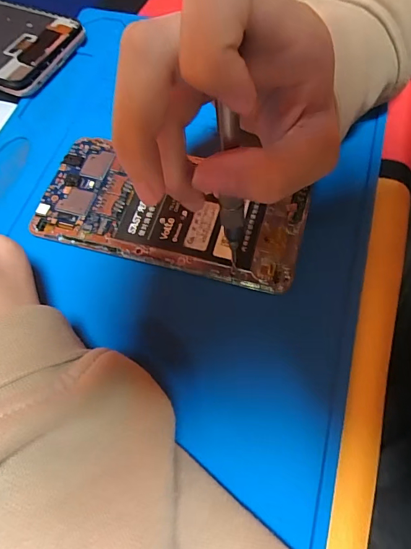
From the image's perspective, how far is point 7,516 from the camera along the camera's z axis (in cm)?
11.3

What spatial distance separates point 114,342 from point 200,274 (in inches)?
2.09

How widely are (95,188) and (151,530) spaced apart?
0.545ft

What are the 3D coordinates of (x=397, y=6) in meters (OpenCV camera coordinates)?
(0.097, -0.134, 0.201)

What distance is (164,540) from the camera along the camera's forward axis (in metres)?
0.120

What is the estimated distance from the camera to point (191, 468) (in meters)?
0.158

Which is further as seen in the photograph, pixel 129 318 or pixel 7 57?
pixel 7 57

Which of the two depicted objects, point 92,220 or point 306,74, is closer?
point 306,74

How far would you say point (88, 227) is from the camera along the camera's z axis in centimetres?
21.0

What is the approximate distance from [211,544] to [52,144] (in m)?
0.228

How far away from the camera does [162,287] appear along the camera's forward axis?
0.201 m

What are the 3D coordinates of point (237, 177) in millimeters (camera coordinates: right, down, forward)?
(11, -33, 137)

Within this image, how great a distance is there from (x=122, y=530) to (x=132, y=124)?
116 mm

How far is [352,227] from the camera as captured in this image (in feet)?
0.695

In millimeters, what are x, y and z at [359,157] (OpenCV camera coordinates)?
(87, -66, 225)

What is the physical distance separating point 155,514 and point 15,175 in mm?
200

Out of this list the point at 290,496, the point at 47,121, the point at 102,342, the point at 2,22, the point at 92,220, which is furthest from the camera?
the point at 2,22

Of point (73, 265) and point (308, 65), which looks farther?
point (73, 265)

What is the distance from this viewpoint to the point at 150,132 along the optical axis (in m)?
0.117

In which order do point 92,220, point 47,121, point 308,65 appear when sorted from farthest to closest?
point 47,121 > point 92,220 > point 308,65

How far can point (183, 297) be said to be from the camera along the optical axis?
0.198 m

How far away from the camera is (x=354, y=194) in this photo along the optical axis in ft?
0.703

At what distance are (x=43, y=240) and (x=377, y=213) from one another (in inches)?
7.34
